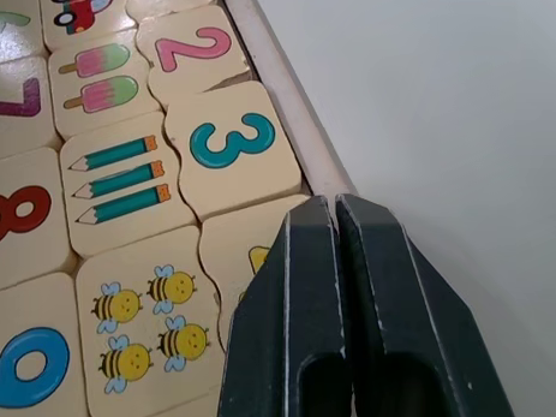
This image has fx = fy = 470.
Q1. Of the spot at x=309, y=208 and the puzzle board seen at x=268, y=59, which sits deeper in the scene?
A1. The puzzle board seen at x=268, y=59, it's more distant.

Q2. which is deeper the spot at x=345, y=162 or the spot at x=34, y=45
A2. The spot at x=34, y=45 is farther.

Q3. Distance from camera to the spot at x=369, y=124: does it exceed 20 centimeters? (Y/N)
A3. N

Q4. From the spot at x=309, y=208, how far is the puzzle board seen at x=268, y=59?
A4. About 5.8 centimeters apart.

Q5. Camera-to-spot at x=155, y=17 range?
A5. About 14.2 centimeters.

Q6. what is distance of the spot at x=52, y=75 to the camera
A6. Depth: 13.2 centimeters.

